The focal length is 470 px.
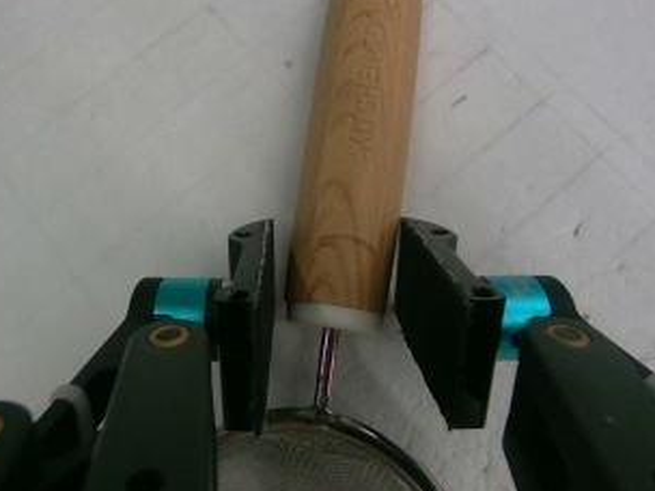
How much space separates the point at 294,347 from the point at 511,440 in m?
0.051

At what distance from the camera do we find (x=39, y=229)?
0.370 feet

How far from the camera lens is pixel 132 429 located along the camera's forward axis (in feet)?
0.157

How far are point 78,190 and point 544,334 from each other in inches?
4.28

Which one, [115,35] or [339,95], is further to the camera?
[115,35]

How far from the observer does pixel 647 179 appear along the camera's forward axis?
0.120m

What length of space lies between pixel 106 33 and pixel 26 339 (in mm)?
82

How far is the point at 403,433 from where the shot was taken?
10.7 cm

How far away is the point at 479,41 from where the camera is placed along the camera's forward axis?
0.408ft

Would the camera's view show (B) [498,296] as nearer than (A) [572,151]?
Yes

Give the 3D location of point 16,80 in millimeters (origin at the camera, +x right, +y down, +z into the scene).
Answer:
(-84, -44, 118)

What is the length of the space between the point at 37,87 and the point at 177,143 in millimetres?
42

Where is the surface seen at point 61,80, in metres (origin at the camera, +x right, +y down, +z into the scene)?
(-0.071, -0.044, 0.119)

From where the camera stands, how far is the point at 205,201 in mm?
115

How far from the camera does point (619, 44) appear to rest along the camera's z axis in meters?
0.126

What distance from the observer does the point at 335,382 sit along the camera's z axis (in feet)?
0.355

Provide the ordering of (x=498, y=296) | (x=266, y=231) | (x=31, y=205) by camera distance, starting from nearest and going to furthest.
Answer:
1. (x=498, y=296)
2. (x=266, y=231)
3. (x=31, y=205)

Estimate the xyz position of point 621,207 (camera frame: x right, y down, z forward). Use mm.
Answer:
(70, -9, 118)

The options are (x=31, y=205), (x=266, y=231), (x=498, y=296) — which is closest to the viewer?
(x=498, y=296)

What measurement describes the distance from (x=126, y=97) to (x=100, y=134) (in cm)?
1.2

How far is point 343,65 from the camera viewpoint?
3.92 inches

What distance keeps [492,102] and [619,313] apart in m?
0.058
